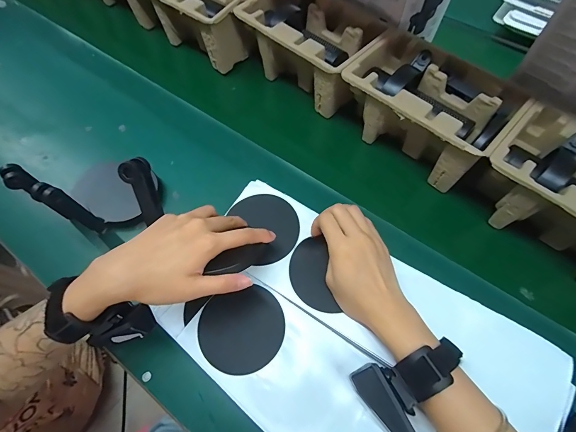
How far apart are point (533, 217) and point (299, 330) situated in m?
0.340

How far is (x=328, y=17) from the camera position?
53.3cm

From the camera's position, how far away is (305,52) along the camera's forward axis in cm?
46.2

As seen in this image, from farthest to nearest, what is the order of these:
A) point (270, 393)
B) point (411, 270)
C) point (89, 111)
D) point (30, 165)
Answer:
point (89, 111)
point (30, 165)
point (411, 270)
point (270, 393)

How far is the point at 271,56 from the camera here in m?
0.535

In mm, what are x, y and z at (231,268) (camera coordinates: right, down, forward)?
(-54, 50, 297)

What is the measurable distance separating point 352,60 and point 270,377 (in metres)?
0.430

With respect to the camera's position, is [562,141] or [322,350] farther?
[562,141]

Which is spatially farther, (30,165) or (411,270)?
(30,165)

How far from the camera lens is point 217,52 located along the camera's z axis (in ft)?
1.822

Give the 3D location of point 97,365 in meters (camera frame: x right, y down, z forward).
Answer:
(-0.569, 0.449, 0.935)

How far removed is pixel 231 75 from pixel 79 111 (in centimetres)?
27.9

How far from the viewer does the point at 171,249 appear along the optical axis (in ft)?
0.917

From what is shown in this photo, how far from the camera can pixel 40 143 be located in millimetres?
529

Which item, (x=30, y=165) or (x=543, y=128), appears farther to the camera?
(x=30, y=165)

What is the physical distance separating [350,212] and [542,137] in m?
0.308

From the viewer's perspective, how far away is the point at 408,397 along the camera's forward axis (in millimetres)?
282

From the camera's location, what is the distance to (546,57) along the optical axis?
1.390ft

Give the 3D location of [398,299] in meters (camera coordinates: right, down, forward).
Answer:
(0.107, 0.081, 0.304)

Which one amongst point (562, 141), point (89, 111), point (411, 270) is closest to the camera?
point (411, 270)

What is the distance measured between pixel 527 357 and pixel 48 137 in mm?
739

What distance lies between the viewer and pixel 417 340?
11.14 inches

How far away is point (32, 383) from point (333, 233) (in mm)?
342
